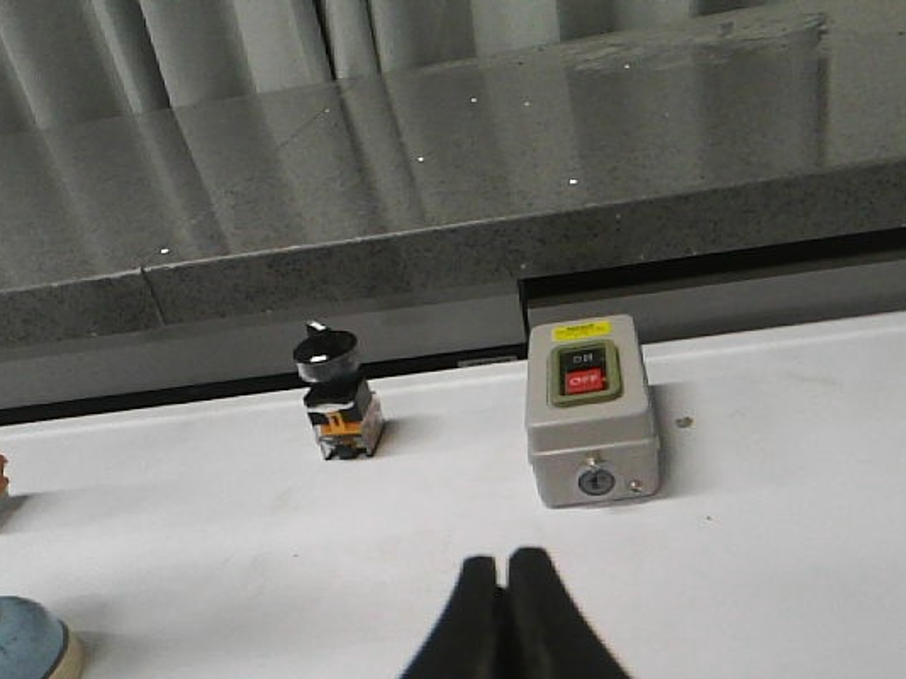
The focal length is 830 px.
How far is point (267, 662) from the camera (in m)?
0.347
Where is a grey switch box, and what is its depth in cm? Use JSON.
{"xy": [594, 442], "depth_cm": 37.2}
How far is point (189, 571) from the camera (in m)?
0.407
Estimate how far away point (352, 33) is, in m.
1.004
